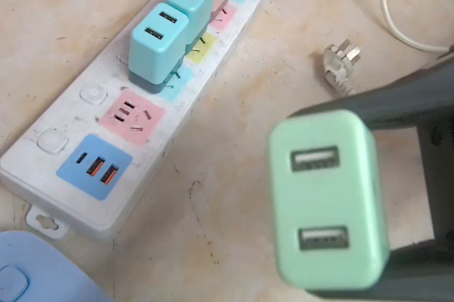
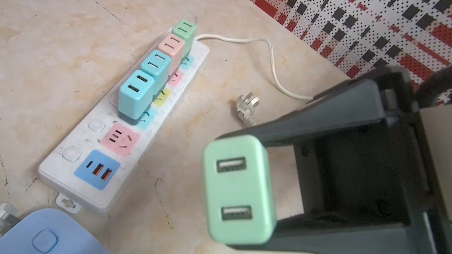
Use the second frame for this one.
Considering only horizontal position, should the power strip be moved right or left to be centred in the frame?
Right
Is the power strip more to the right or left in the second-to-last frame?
Left
